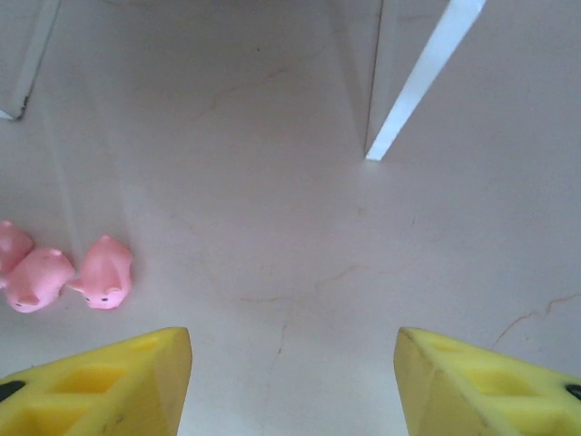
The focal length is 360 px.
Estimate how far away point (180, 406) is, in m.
0.09
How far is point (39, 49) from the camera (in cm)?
29.0
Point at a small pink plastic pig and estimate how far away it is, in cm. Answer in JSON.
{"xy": [16, 244], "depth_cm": 23.9}
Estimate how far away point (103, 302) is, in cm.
23.0
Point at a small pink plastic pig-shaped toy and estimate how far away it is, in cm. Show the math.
Location: (103, 283)
Edges: (88, 305), (123, 245)
Span in pixels = sqrt((123 - 88)^2 + (305 - 245)^2) = 69 px
True span: about 4.4 cm
Depth = focal length * true span / span in pixels = 360 * 4.4 / 69 = 23.0 cm
